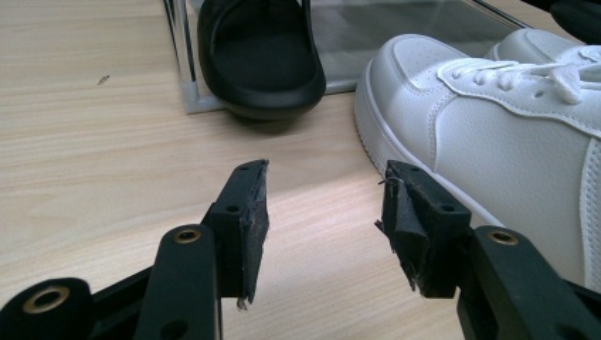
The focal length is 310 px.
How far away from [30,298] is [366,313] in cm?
13.2

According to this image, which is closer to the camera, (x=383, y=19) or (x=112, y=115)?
(x=112, y=115)

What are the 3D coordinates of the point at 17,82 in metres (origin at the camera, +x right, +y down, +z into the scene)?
(-0.224, -0.069, 0.242)

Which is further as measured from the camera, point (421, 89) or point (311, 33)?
point (311, 33)

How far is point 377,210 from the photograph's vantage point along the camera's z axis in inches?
7.60

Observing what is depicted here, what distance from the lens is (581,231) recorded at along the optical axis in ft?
0.40

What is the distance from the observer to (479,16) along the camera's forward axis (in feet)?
1.55

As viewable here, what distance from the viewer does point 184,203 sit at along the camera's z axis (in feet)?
0.59

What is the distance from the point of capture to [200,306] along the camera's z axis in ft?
0.17

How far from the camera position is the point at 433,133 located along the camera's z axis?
176 mm

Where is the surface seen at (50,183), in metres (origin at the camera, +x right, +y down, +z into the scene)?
(-0.148, 0.008, 0.181)

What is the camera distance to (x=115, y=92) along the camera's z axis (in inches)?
9.72

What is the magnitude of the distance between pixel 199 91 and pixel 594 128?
227 millimetres

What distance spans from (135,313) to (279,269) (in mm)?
103

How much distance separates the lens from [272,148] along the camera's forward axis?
0.728 feet

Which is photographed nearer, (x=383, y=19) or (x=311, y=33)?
(x=311, y=33)

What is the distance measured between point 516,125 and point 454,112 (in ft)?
0.11
